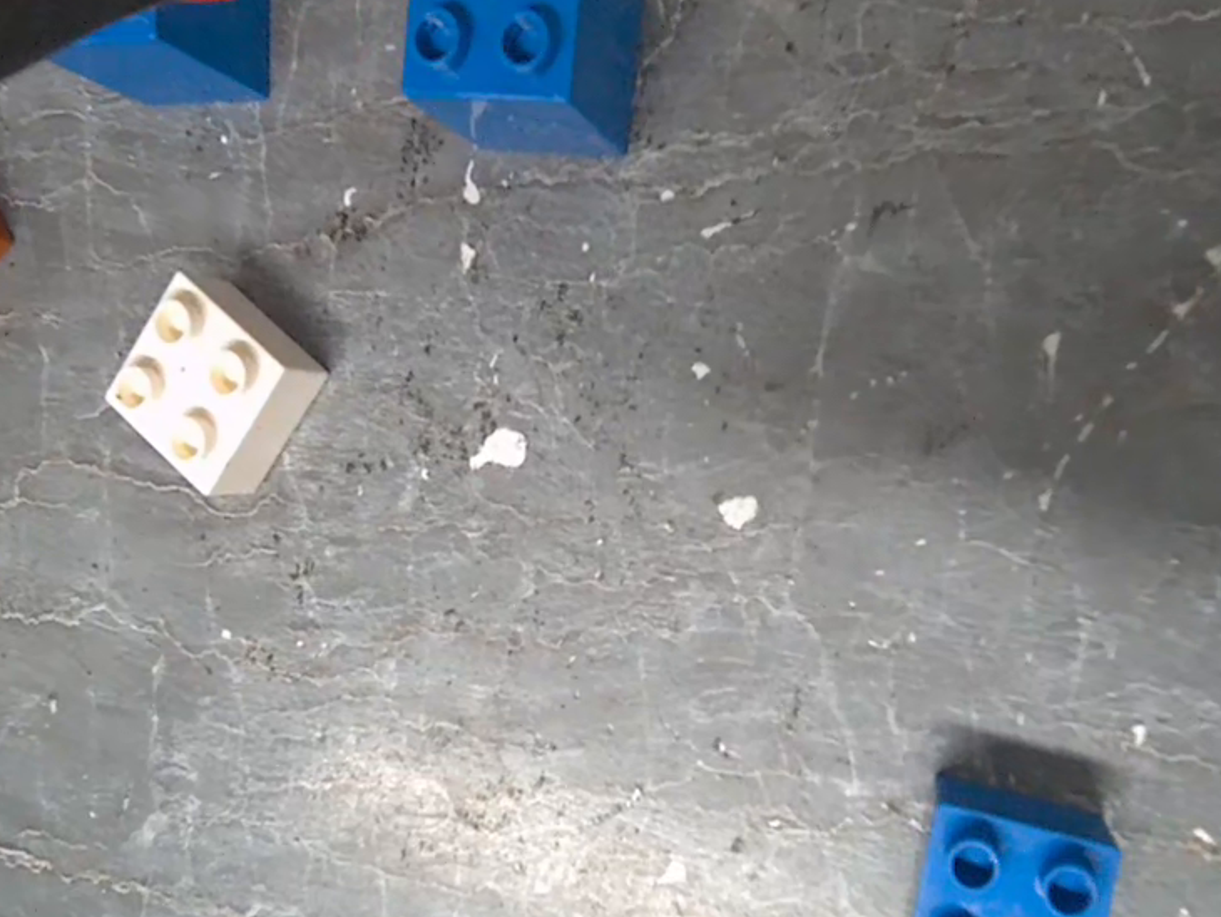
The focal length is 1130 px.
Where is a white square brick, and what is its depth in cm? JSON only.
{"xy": [218, 380], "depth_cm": 23.2}
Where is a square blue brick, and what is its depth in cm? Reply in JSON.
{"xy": [1021, 860], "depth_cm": 19.7}
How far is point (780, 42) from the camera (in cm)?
21.8
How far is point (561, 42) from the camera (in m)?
0.19
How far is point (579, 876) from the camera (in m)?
0.24
